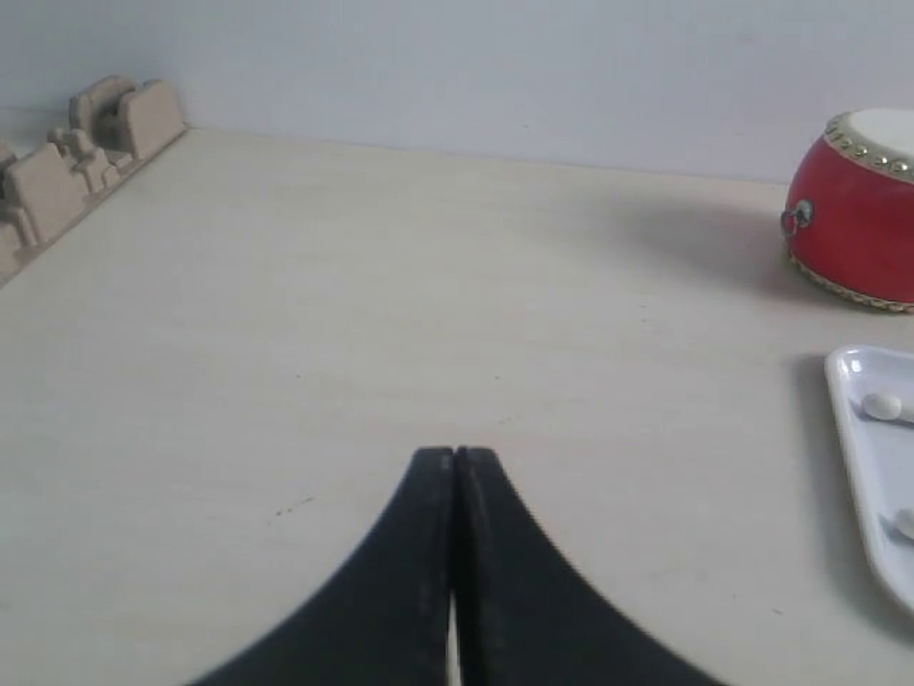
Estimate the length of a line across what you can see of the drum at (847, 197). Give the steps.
True span ≈ 12.8 cm
Edge pixels: (847, 113), (847, 297)
Apparent span = 297 - 113 = 184 px
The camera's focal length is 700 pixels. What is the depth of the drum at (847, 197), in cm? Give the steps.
Depth = focal length * true span / apparent span = 700 * 12.8 / 184 = 48.7 cm
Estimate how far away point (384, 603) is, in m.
0.072
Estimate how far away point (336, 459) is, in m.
0.354
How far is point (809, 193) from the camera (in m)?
0.492
